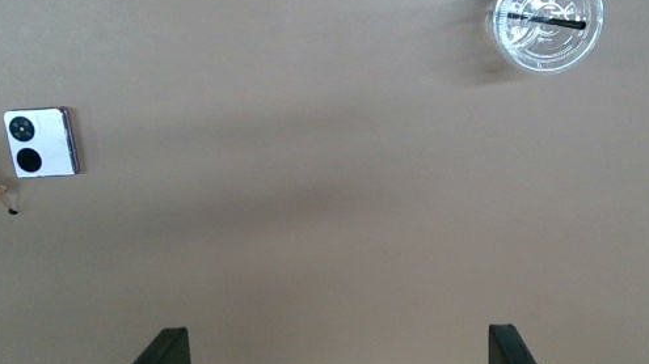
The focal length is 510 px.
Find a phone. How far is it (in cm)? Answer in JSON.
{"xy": [42, 144], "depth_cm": 62.1}
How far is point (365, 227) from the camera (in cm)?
65.5
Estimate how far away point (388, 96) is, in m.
0.615
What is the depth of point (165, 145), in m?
0.637
